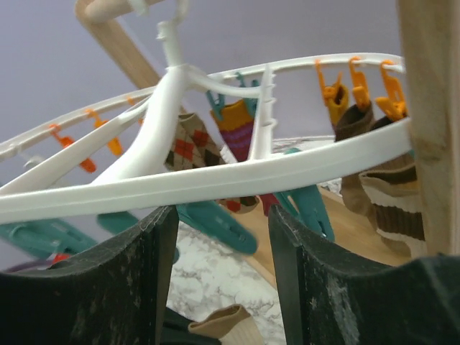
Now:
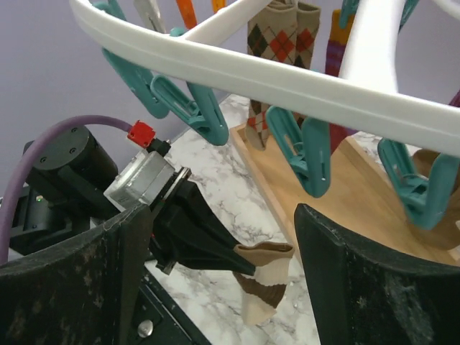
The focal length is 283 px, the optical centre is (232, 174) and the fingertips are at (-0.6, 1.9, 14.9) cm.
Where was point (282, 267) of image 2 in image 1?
[250, 330]
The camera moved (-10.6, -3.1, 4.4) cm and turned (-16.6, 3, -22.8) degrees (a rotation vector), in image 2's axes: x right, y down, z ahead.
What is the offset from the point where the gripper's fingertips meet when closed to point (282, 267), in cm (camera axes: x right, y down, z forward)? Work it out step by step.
Same point in image 1: (250, 330)
Lens distortion: small
Without the rotation = (250, 330) rotated by (16.6, -3, 22.8) degrees = (194, 230)
Disparity in x = 194 − 282 = -88 px
Pixels from centre = 194 − 232 = -38 px
Depth = (focal length × move right − pixels from centre × move ahead) ÷ disparity = (283 × (-10.6) − (-38) × 4.4) ÷ (-88) = (-2999.8 − (-167.2)) ÷ (-88) = -2832.6 ÷ (-88) = 32.2 cm
Right of the camera ≈ 5.8 cm
Down from the camera ≈ 10.7 cm
Offset = (right, down, depth) − fingertips = (5.8, 10.7, 32.2) − (-0.6, 1.9, 14.9) = (6.4, 8.8, 17.3) cm
Between the fingers? no
